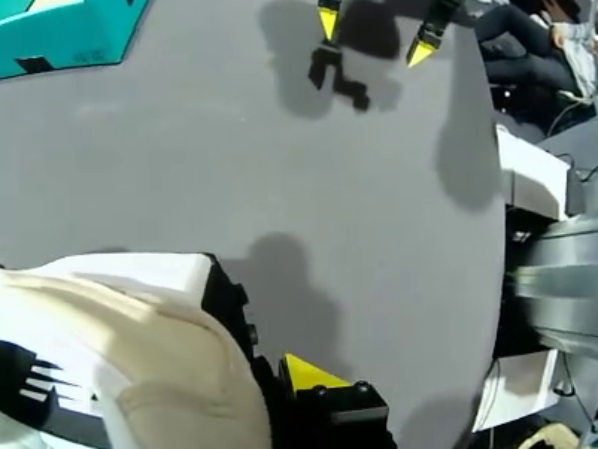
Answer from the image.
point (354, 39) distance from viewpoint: 43 cm
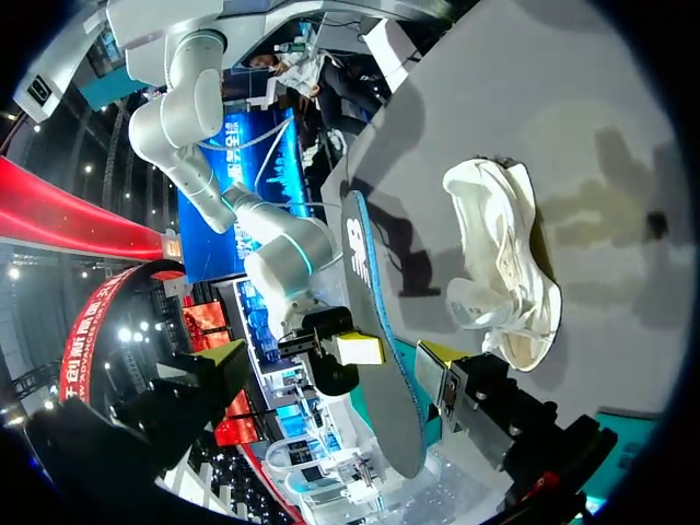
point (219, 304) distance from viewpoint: 596 cm
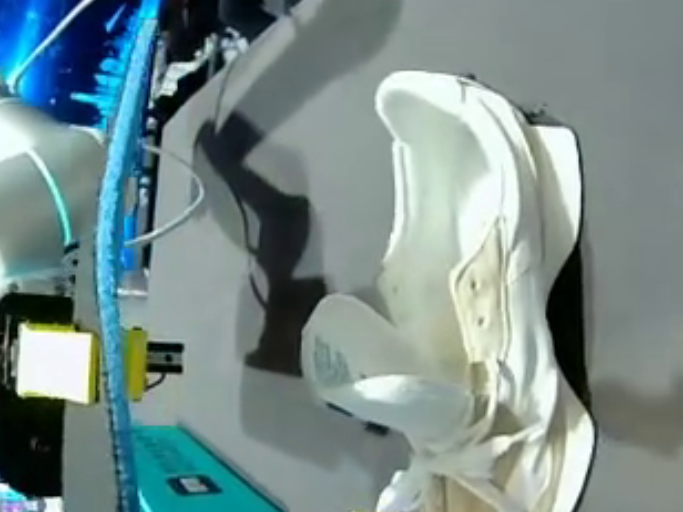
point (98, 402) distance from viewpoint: 11 cm
